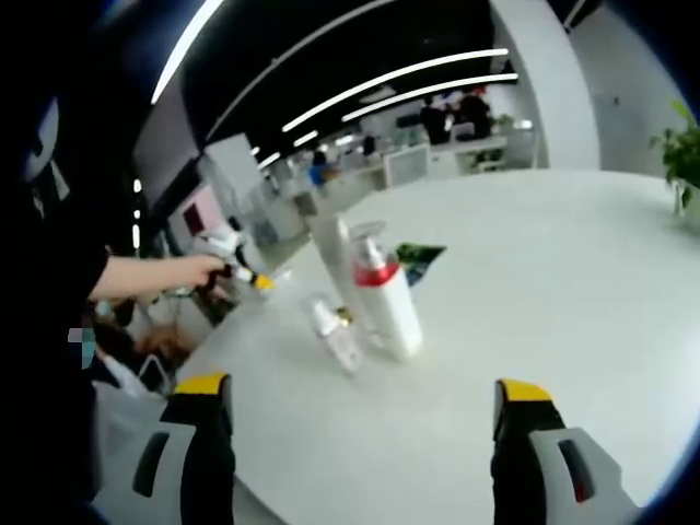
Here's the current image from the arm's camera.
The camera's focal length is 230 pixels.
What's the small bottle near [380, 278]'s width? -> 4.8 cm
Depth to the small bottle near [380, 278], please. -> 20.9 cm
